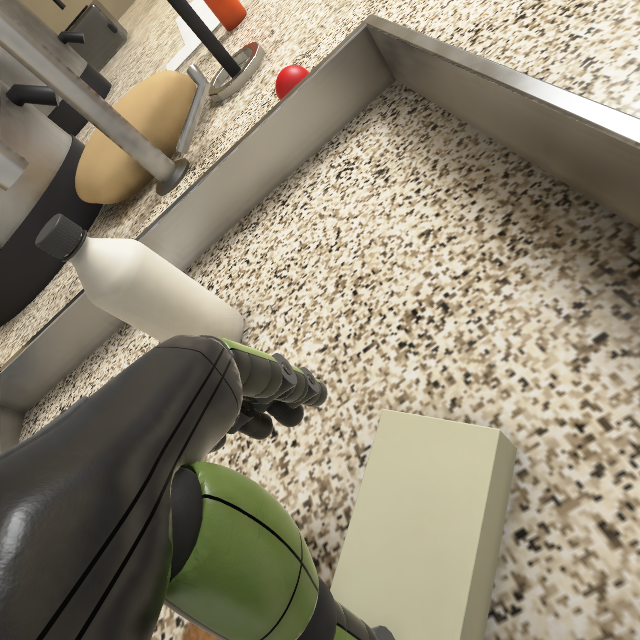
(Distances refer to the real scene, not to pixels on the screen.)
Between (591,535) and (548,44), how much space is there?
34.1 cm

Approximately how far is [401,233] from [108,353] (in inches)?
14.77

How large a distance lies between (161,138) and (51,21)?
9.935ft

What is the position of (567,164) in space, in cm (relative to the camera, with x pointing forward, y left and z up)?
(24.8, -13.8, 8.7)

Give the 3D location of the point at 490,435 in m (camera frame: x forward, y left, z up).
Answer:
(0.193, -0.074, -0.050)

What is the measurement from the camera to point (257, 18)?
861 mm

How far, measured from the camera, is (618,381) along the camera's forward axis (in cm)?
19.9

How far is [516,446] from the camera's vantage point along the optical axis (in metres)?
0.21

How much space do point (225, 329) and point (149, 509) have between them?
0.29 meters

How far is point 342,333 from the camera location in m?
0.31

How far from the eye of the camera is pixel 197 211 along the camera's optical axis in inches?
18.46

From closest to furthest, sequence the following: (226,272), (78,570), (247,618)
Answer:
(78,570) → (247,618) → (226,272)

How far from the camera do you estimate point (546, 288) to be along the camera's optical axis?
0.24 meters

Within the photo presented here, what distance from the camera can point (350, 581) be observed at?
0.20 m

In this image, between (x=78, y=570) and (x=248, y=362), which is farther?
(x=248, y=362)

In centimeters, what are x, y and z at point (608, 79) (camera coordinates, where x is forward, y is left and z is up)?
(28.7, -18.6, 15.5)

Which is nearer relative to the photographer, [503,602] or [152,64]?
[503,602]

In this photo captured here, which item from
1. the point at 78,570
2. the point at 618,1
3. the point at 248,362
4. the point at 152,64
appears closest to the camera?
the point at 78,570

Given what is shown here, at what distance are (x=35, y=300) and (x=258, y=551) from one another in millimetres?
871

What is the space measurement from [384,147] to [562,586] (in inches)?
13.47

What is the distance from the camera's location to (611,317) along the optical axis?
214mm

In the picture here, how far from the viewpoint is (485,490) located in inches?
7.20

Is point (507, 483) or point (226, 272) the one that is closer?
point (507, 483)
